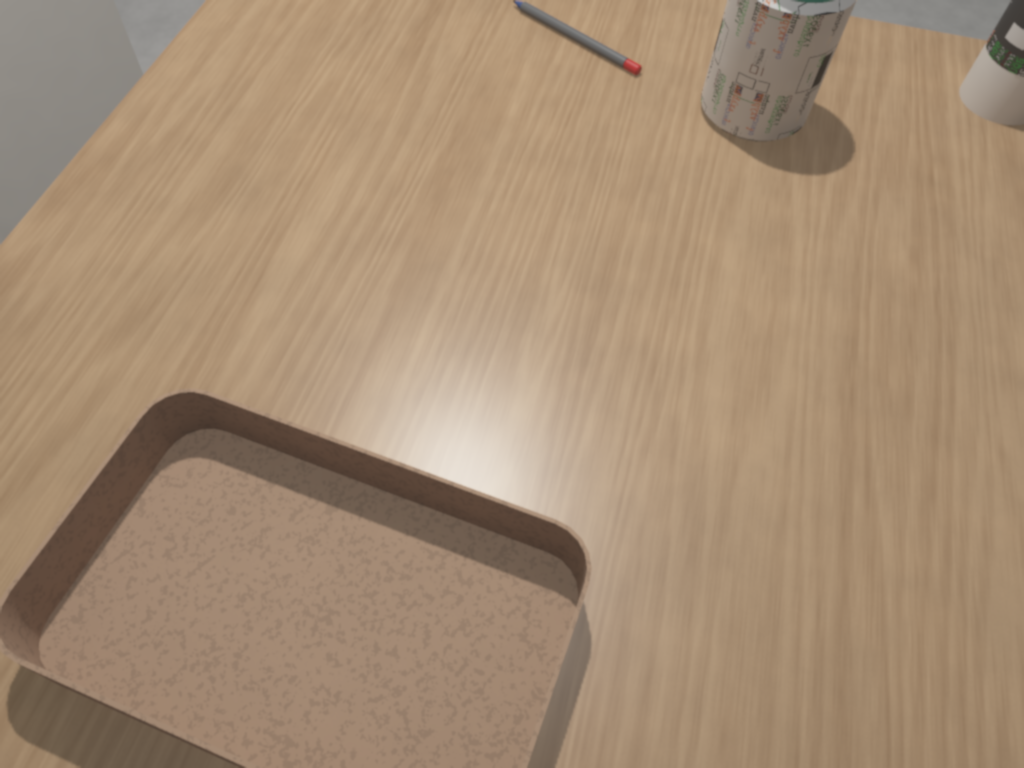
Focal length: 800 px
The pen @ x=579, y=37 lies at a distance from the spot at pixel x=701, y=72 of about 10 cm.
The camera is separated from the spot at pixel x=427, y=763 by 35 cm.
The spot at pixel x=292, y=611 lies at a distance from the spot at pixel x=853, y=745 of about 27 cm.
The picture puts the spot at pixel x=701, y=72 at a depth of 63 cm.
The picture puts the pen @ x=579, y=37 at a depth of 64 cm.
Between the spot at pixel x=722, y=64 and the spot at pixel x=292, y=611, the lens is nearest to the spot at pixel x=292, y=611.
